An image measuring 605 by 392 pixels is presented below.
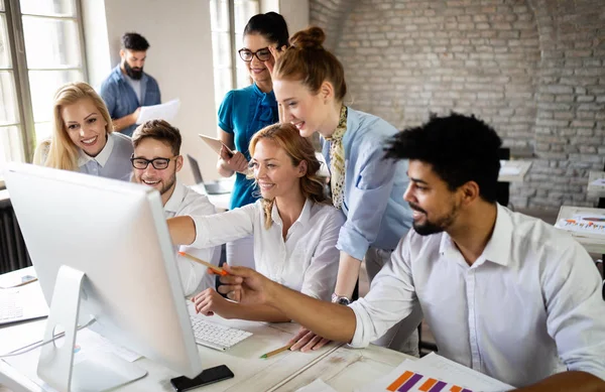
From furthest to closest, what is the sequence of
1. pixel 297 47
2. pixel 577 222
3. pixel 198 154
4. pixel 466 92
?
1. pixel 466 92
2. pixel 198 154
3. pixel 577 222
4. pixel 297 47

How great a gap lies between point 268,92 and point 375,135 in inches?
34.7

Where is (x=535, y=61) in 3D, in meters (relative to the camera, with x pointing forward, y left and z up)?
(5.88, -2.46, 1.41)

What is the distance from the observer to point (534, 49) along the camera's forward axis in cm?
587

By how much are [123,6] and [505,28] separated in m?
3.93

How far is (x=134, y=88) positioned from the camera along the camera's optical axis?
4.30m

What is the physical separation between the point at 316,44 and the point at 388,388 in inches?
42.3

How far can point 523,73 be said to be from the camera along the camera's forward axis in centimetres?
596

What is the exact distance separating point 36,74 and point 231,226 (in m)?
2.85

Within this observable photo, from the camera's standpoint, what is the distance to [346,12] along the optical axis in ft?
22.0

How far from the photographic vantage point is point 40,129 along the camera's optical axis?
405 cm

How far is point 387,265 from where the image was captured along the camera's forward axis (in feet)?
5.06

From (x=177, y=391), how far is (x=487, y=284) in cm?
76

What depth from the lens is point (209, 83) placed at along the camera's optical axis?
5262 mm

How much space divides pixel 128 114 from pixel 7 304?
108 inches

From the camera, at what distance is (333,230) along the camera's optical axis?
1.93 metres

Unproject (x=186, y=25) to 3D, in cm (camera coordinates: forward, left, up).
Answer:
(493, 103, 150)

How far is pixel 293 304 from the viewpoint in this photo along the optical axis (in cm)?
141

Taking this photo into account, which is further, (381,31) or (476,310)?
(381,31)

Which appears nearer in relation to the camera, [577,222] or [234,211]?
[234,211]

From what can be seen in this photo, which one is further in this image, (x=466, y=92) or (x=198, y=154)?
(x=466, y=92)

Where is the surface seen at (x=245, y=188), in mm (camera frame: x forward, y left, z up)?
(2537, 259, 32)

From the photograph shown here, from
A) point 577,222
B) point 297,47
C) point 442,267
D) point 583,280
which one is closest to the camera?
point 583,280
